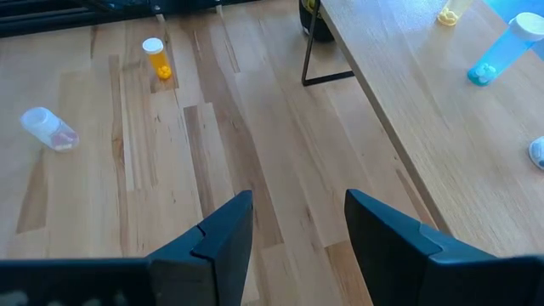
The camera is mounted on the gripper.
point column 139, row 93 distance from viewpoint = 17 in
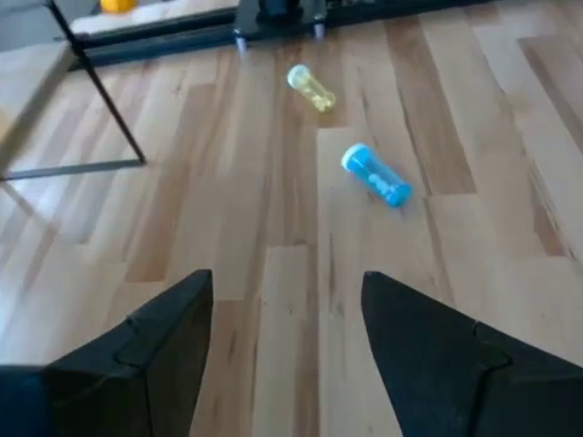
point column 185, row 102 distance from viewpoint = 19 in
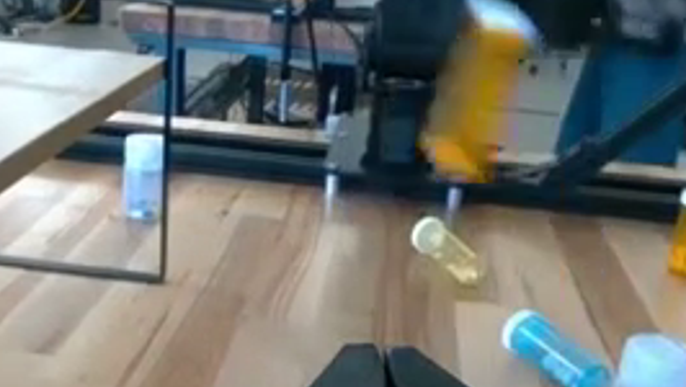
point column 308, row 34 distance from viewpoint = 66 in
